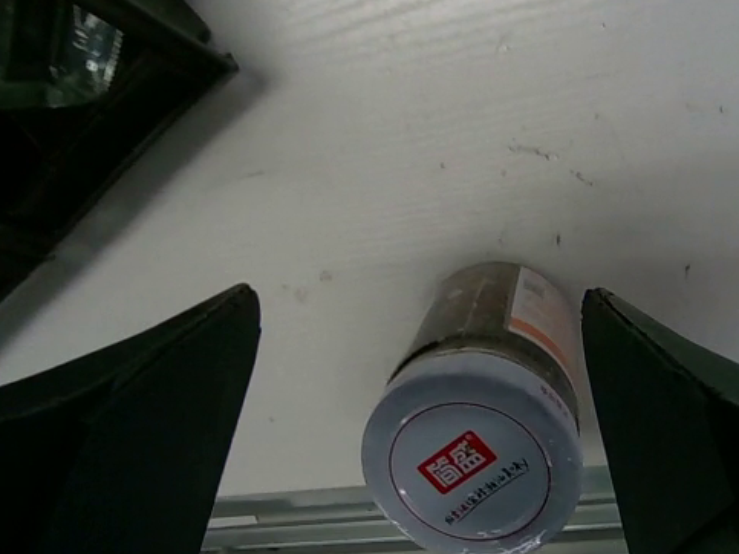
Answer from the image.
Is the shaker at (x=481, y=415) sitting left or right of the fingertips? right
